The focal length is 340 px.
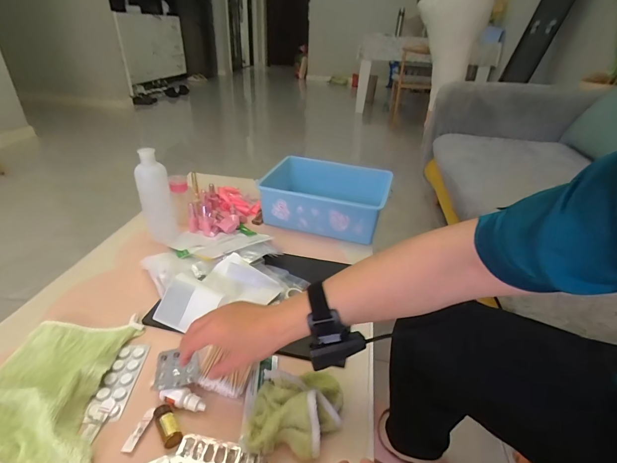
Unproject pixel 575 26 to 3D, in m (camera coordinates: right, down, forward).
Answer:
(1.301, -1.000, 1.647)

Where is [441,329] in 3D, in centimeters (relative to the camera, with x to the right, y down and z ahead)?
(18.5, 13.6, 46.9)

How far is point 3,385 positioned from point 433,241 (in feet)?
1.90

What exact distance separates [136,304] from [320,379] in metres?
0.38

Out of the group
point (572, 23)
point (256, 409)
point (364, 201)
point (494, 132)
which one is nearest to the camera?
point (256, 409)

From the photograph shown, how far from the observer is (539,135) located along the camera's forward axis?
1412 mm

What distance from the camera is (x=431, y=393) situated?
473 mm

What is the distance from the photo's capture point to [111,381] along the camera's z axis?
0.47m

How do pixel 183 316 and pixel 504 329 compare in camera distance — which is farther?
pixel 183 316

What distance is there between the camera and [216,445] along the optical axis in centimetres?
39.8

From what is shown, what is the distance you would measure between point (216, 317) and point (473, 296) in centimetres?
29.4

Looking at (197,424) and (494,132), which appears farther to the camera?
(494,132)

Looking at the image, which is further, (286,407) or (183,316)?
(183,316)

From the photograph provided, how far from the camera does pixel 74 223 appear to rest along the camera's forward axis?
1.68m

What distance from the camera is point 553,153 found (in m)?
1.32

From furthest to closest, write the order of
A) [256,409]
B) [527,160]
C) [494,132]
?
[494,132] → [527,160] → [256,409]

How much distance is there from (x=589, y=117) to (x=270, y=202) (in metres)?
1.37

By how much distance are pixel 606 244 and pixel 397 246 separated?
6.88 inches

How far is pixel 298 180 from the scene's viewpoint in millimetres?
964

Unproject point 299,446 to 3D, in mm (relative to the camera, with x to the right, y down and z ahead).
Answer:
(-11, 247, 388)

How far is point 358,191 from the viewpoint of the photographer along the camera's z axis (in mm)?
957

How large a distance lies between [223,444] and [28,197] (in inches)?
83.20

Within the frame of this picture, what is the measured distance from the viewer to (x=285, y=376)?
16.95 inches
